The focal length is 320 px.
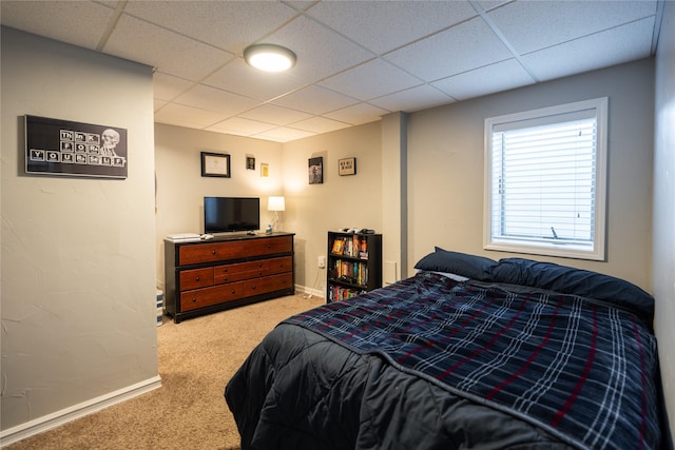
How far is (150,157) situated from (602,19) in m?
2.93

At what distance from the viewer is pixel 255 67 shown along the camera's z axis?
2367 mm

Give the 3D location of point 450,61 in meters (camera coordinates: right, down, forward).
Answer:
(0.81, -1.16, 2.29)

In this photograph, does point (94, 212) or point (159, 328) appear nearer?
point (94, 212)

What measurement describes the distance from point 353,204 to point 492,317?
263cm

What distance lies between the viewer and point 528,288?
2.30m

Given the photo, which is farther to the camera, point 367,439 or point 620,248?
point 620,248

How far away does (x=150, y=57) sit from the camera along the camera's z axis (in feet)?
7.14

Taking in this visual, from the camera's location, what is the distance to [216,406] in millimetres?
2133

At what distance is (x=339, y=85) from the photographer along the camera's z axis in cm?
275

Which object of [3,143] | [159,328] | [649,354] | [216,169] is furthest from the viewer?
[216,169]

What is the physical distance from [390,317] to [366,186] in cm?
247

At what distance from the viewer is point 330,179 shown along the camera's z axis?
178 inches

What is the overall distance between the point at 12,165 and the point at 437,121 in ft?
11.0

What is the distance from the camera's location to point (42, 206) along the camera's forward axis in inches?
75.1

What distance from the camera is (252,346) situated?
3.04 metres

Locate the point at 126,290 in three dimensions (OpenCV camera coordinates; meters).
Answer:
(-1.47, 0.45, 2.23)

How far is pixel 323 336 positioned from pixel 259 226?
140 inches

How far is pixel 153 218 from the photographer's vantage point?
2.34 m

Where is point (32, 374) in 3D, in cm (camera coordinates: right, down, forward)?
(-179, 88, 189)

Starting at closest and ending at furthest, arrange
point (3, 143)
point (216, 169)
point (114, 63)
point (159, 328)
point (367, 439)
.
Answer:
point (367, 439) < point (3, 143) < point (114, 63) < point (159, 328) < point (216, 169)

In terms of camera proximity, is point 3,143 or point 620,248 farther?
point 620,248

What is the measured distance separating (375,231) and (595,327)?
255cm
